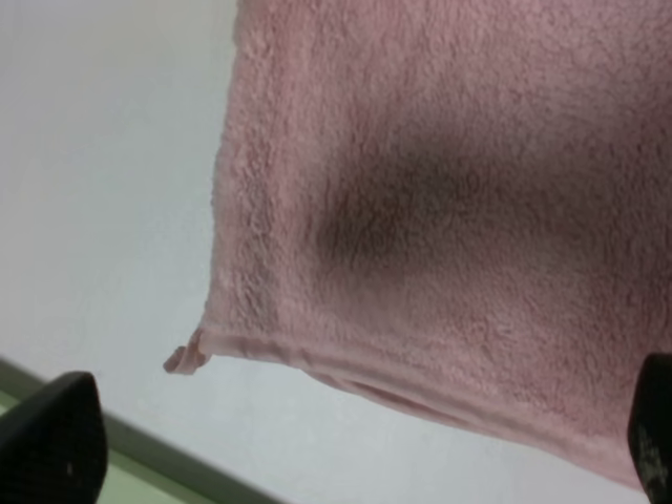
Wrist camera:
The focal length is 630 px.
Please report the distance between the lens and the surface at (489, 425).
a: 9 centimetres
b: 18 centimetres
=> b
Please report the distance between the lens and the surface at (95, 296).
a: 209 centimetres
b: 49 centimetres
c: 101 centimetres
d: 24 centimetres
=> d
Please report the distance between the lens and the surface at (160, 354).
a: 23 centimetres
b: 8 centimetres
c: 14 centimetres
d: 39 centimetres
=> a
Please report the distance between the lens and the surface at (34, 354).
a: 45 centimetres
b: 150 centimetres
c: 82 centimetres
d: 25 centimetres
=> d
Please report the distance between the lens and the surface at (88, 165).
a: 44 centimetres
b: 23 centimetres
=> b
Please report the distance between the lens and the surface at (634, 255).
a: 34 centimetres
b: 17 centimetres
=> b
